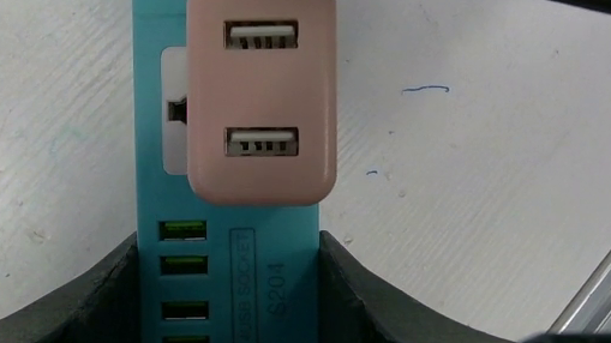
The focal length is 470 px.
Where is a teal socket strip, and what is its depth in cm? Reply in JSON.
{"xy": [227, 281], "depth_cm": 12.3}
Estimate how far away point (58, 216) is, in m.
0.174
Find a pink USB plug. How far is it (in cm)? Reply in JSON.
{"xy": [259, 29], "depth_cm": 7.9}
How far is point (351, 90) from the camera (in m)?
0.199
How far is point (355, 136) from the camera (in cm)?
20.0
